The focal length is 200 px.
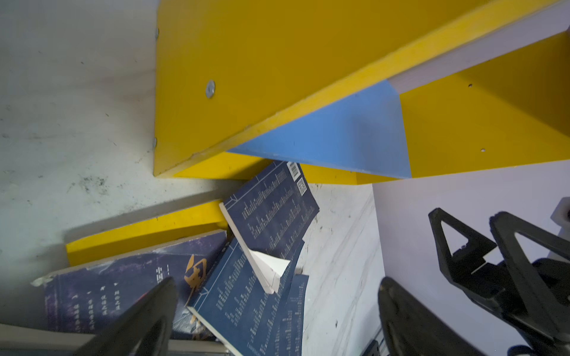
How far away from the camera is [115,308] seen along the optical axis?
0.553 ft

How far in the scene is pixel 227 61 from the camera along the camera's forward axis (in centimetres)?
12.6

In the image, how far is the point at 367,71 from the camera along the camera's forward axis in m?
0.07

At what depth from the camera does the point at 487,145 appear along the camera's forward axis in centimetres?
37.6

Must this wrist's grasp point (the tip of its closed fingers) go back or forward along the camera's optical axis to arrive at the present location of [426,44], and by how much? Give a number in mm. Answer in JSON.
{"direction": "back", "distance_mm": 36}

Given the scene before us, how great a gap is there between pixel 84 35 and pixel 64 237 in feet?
0.60

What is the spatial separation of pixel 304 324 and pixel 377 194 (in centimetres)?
49.8

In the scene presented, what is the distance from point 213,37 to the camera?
0.466 ft

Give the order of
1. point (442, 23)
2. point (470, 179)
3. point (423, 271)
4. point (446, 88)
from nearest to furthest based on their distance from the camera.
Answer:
point (442, 23), point (446, 88), point (470, 179), point (423, 271)

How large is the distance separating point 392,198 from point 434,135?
28.5cm

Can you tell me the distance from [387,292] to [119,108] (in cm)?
27.6

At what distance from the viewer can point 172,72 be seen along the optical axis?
198mm

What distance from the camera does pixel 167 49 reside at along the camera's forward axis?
214mm

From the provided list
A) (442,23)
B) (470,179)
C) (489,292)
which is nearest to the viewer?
(442,23)

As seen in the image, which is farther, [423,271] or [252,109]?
[423,271]

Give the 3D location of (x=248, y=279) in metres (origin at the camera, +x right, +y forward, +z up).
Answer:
(-0.039, 0.248, -0.121)

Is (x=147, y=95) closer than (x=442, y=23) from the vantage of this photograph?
No

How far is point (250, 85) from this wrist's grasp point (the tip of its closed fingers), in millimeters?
98

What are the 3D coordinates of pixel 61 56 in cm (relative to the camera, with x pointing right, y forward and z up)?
(-20.3, 18.6, 10.4)

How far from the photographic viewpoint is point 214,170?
0.906 feet

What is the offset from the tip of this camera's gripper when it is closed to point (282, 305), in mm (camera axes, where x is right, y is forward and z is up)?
(5, 197, -125)

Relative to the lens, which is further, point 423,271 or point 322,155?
point 423,271

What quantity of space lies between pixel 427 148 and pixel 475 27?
480mm

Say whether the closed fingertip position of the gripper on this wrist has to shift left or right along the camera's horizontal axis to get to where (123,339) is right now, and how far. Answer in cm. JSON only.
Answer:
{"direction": "left", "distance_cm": 4.8}

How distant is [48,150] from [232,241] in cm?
18.5

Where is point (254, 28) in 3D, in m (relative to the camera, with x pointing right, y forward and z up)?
(-0.014, 0.109, 0.075)

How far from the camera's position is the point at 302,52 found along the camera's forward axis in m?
0.09
